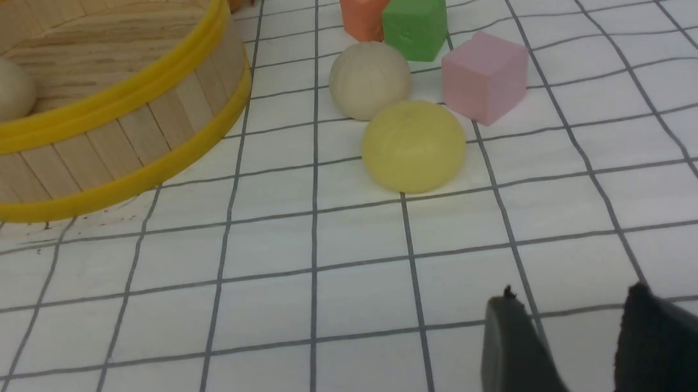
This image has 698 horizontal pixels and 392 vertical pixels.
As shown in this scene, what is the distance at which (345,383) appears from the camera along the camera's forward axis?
0.798ft

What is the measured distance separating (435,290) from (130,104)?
190 mm

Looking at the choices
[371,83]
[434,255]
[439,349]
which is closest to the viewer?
[439,349]

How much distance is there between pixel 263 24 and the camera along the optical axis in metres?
0.481

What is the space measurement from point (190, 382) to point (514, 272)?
6.03 inches

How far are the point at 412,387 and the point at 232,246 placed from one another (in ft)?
0.414

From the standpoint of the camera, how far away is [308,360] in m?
0.254

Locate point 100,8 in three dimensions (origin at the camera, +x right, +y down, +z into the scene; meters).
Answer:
(-0.193, -0.146, 0.454)

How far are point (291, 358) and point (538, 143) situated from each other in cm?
17.6

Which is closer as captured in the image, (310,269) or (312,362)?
(312,362)

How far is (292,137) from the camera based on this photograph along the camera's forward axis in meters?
0.366

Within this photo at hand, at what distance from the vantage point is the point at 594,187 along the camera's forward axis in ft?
0.957

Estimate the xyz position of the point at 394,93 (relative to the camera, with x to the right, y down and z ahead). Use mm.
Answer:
(27, -61, 346)

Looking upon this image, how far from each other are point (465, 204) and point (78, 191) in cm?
21.8

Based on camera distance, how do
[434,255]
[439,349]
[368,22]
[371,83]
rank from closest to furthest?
[439,349], [434,255], [371,83], [368,22]

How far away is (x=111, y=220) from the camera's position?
1.132 feet

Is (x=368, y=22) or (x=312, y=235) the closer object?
(x=312, y=235)

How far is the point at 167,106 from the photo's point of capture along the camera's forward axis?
333 mm

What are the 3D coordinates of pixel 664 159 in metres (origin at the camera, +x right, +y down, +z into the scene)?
(0.158, -0.018, 0.295)

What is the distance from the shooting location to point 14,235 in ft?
1.186

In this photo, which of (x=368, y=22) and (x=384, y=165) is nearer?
(x=384, y=165)

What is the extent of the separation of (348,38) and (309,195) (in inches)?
6.44

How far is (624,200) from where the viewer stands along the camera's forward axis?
0.926ft
